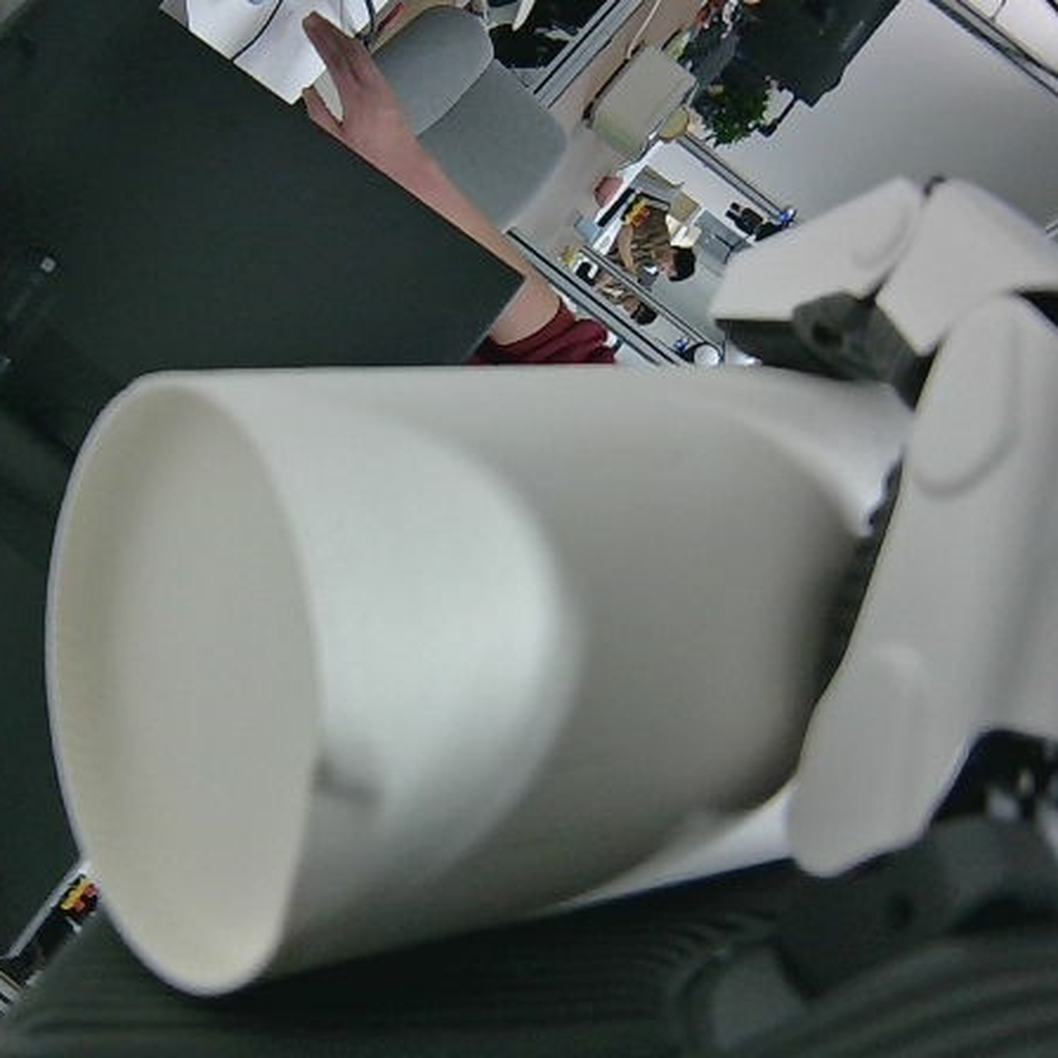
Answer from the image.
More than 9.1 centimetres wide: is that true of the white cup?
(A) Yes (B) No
(B)

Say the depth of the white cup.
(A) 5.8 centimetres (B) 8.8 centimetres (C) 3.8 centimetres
(B)

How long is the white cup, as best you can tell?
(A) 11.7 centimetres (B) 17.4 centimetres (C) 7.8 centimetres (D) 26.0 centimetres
(C)

